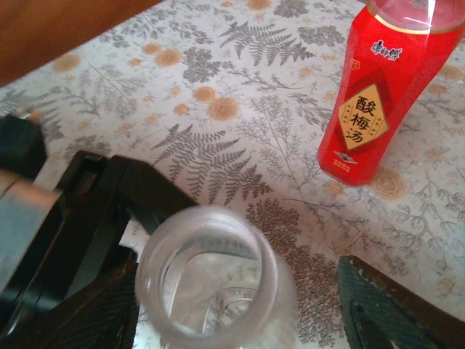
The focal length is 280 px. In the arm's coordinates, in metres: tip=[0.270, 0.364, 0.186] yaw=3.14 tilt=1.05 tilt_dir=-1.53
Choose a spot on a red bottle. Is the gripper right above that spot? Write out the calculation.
Red bottle: at (378, 94)
Spot straight below the gripper: (256, 325)
Gap right in the image ~ 0.097 m
Gap up in the image ~ 0.129 m
Image right, in the arm's axes = (cos(yaw), sin(yaw)) = (cos(3.14), sin(3.14)) = (-1.000, 0.002)
Image up, in the arm's axes = (-sin(yaw), cos(yaw)) = (-0.002, -1.000)
Move = gap right * image right + gap up * image up = 0.097 * (-1.000, 0.002) + 0.129 * (-0.002, -1.000) = (-0.097, -0.129) m
Goal = tip + move = (0.270, 0.364) + (-0.097, -0.129) = (0.173, 0.235) m
Distance to move = sqrt((-0.097)**2 + (-0.129)**2) = 0.161 m
Lined up (within 0.02 m)? 0.161 >= 0.02, so no
